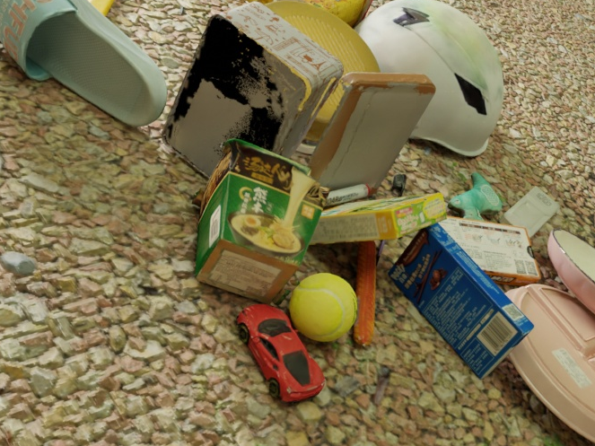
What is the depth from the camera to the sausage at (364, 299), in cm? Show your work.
Edges: (368, 241), (363, 346)
Physical span across the view: about 11.2 cm
Span in the image = sqrt((368 - 363)^2 + (346 - 241)^2) = 105 px
Focal length: about 820 px
Depth = focal length * physical span / span in the image = 820 * 11.2 / 105 = 87.5 cm
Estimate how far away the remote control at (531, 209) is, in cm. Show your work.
Edges: (504, 222), (540, 188)
Physical span across the view: about 6.9 cm
Span in the image = sqrt((540 - 504)^2 + (222 - 188)^2) = 50 px
Depth = focal length * physical span / span in the image = 820 * 6.9 / 50 = 113.2 cm
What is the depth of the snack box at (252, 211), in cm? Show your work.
Edges: (280, 155), (226, 291)
Physical span across the view: about 14.0 cm
Span in the image = sqrt((280 - 226)^2 + (291 - 155)^2) = 146 px
Depth = focal length * physical span / span in the image = 820 * 14.0 / 146 = 78.6 cm
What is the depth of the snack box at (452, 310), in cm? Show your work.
Edges: (409, 244), (508, 352)
Physical span across the view: about 15.6 cm
Span in the image = sqrt((508 - 409)^2 + (352 - 244)^2) = 147 px
Depth = focal length * physical span / span in the image = 820 * 15.6 / 147 = 87.0 cm
